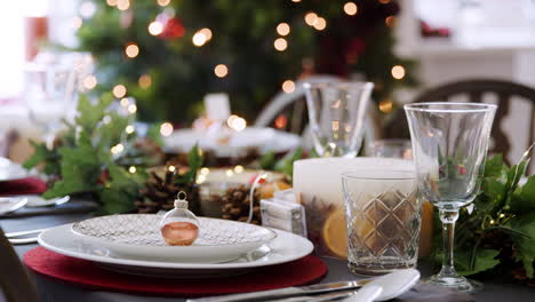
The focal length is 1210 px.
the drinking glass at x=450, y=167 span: 176 millimetres
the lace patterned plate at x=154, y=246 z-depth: 1138 millimetres
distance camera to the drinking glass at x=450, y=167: 1161 millimetres
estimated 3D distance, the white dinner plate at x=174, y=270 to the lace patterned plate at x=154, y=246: 32 millimetres
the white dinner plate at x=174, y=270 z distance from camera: 1150 millimetres
